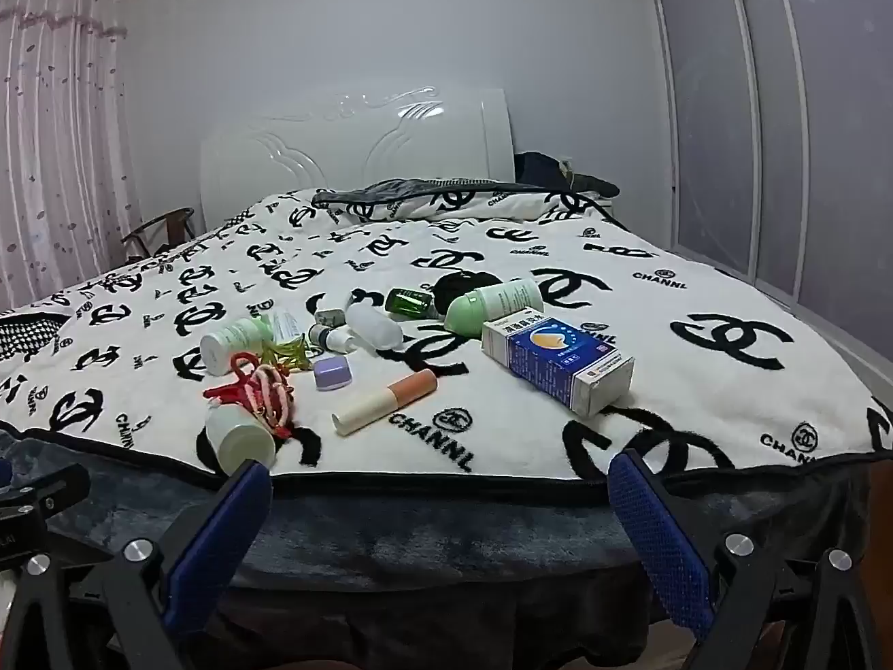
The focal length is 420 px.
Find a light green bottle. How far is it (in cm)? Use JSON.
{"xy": [487, 304], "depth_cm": 38.0}
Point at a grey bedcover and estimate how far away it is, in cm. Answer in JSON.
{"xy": [456, 602], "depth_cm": 22.6}
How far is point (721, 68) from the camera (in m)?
1.450
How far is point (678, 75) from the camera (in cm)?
185.4
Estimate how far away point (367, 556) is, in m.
0.214
